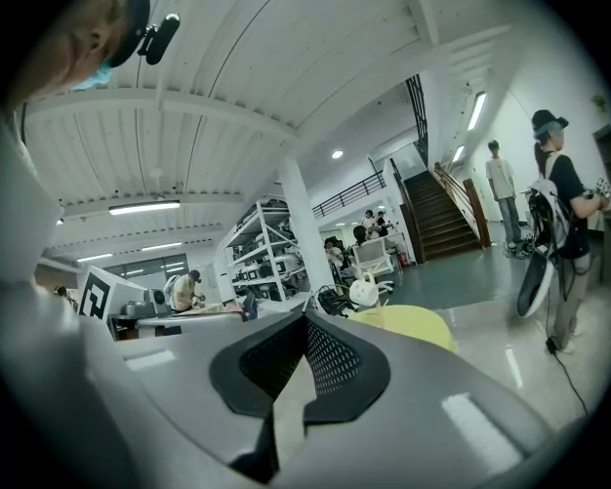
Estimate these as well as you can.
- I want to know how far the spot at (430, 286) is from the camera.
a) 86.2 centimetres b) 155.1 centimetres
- b
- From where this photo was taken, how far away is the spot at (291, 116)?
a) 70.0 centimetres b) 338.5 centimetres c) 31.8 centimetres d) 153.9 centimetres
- d
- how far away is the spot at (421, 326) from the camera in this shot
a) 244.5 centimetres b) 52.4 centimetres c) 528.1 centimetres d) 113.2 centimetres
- b
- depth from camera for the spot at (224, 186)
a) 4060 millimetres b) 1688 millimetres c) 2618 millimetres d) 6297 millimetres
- c
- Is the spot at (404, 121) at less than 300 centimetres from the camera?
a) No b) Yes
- a
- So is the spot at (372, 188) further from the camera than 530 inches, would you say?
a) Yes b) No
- b
